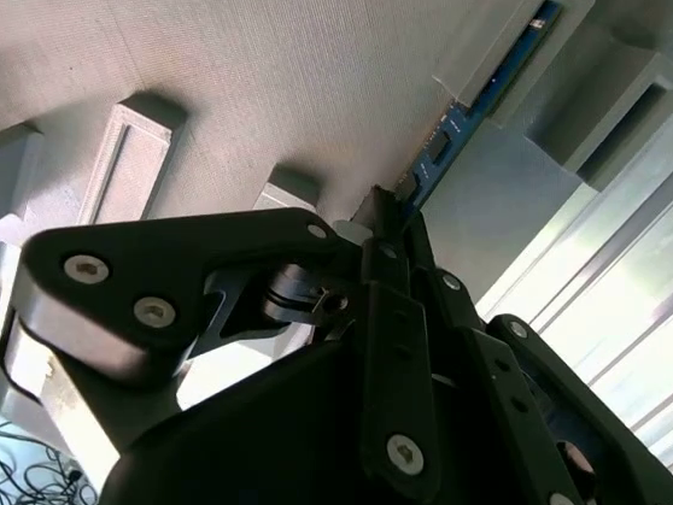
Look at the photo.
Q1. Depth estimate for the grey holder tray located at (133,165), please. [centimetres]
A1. I'd say 14.7 centimetres.

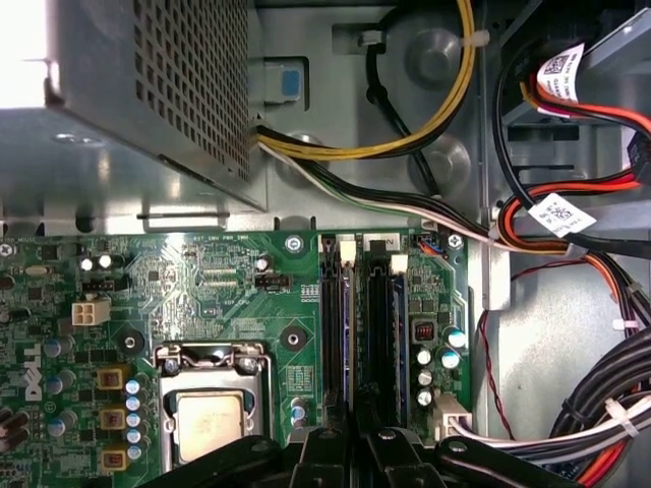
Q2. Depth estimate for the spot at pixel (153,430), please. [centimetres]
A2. I'd say 18.1 centimetres.

